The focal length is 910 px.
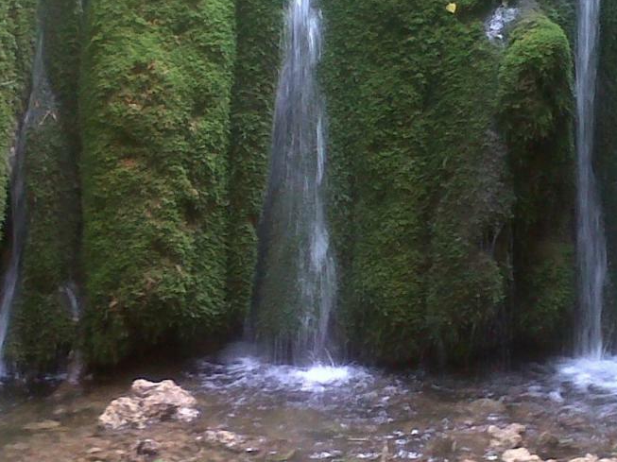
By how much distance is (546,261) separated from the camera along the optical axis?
590cm

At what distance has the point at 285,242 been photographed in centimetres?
609

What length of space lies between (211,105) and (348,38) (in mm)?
1050

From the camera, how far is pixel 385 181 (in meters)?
5.94

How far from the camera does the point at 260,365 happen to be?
589 cm

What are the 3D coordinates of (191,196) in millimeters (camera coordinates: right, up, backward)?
(-745, 219, -5786)

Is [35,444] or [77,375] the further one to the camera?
[77,375]

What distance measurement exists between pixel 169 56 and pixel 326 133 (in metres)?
1.17

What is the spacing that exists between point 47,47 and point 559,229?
3.65 m

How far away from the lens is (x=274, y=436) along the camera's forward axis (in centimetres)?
477

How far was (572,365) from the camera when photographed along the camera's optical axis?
5.91 metres

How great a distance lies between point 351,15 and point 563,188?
71.8 inches

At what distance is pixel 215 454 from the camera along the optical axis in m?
4.58

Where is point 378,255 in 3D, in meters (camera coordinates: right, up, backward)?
(0.45, -0.15, -5.89)

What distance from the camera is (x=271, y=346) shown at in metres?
5.98

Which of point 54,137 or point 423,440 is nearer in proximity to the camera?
point 423,440

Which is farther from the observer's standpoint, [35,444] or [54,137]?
[54,137]

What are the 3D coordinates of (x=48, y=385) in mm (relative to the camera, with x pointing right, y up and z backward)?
(-1579, -937, -5621)

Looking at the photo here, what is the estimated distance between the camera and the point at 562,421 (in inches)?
193

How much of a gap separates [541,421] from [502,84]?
6.72 feet

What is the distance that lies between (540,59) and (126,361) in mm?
3171
